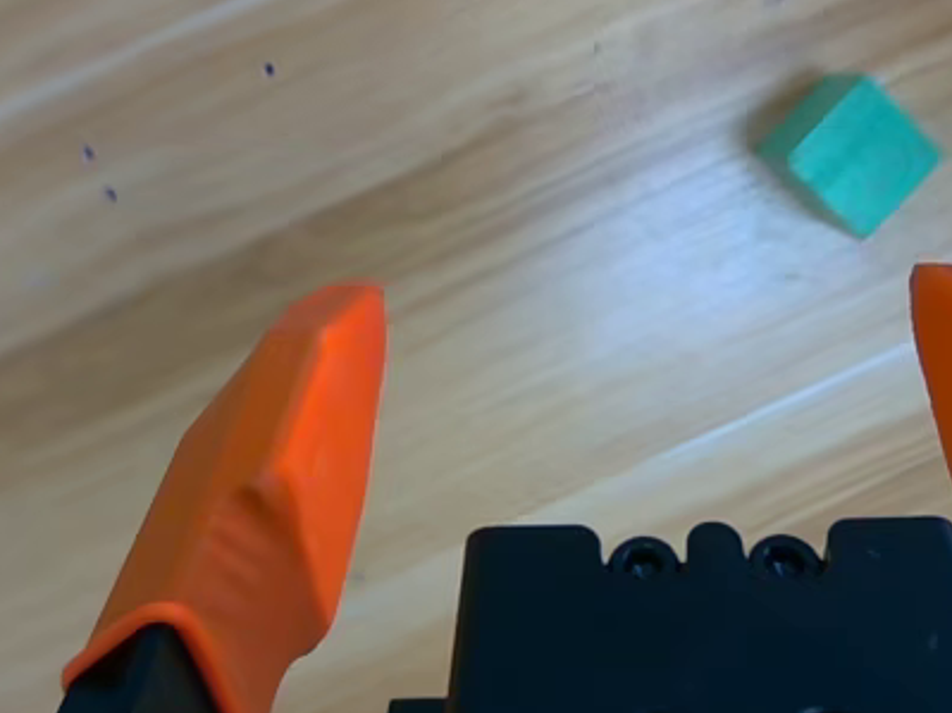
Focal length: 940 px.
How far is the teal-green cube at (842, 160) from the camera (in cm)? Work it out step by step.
Actual size ≈ 4.3 cm
Edge pixels: (805, 198), (897, 105)
Size in pixels = √((897 − 805)² + (198 − 105)²) = 131 px
Distance = focal length × actual size / size in pixels = 940 × 4.3 / 131 = 30.9 cm
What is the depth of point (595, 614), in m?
0.07
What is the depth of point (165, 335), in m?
0.34
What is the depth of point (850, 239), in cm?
36.0
